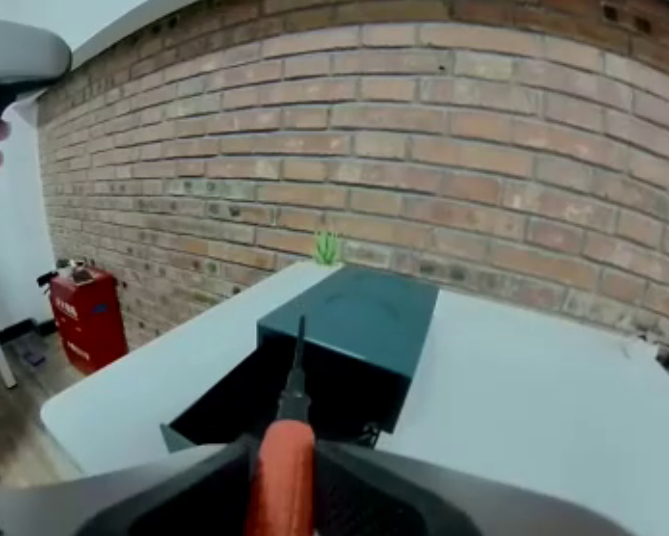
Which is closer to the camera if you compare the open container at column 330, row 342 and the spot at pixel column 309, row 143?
the open container at column 330, row 342
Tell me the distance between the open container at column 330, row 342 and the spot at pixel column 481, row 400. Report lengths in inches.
7.5 inches
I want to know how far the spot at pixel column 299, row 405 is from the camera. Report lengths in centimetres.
11.6 centimetres
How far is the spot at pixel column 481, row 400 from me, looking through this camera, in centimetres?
29.0 centimetres
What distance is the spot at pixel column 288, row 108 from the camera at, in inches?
24.4 inches
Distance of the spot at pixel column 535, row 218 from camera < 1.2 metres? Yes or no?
yes
